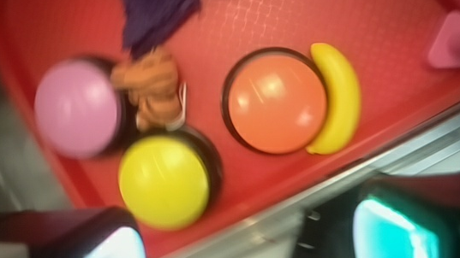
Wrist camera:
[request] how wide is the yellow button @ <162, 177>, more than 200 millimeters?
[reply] no
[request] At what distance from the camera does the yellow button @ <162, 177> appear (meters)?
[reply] 0.210 meters
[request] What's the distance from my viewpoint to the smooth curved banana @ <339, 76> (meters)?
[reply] 0.215 meters
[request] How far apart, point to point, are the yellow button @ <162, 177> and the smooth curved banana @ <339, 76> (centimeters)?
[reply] 15.4 centimeters
